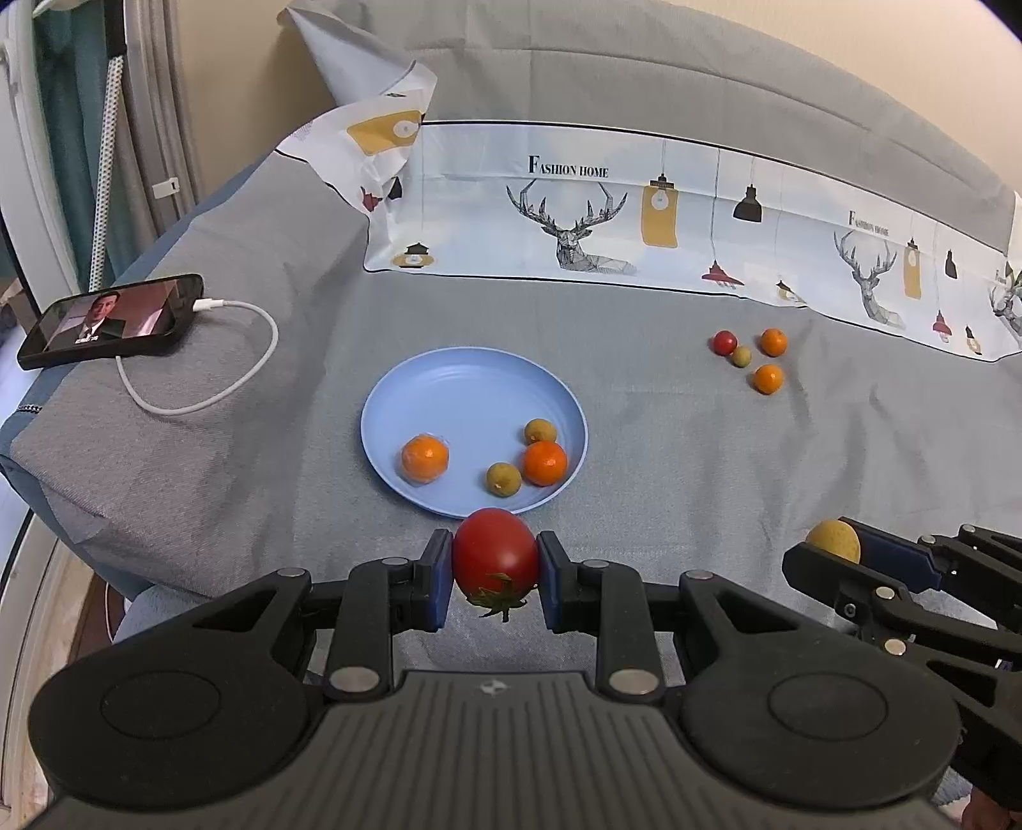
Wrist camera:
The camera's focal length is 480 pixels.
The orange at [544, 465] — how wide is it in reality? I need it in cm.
The orange at [544, 465] is roughly 3.6 centimeters across.
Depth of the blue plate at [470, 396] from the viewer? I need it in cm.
The blue plate at [470, 396] lies at roughly 45.3 centimeters from the camera.
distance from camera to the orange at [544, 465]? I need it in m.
The estimated depth of the orange at [544, 465] from the camera is 0.383 meters.
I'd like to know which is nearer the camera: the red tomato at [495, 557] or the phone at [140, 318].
Weighing the red tomato at [495, 557] against the phone at [140, 318] for camera distance, the nearer is the red tomato.
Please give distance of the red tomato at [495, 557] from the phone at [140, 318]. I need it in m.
The distance from the red tomato at [495, 557] to the phone at [140, 318] is 0.292 meters.
